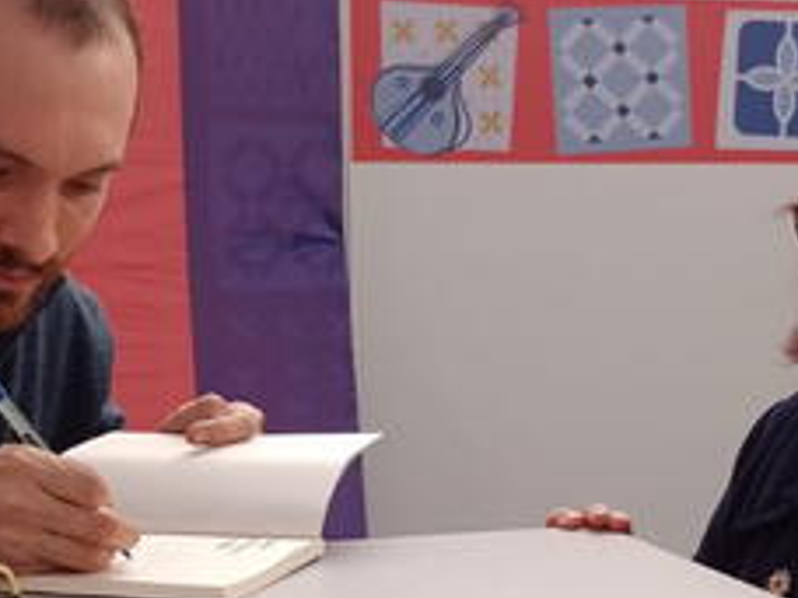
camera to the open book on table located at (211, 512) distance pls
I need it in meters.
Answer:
1.35m
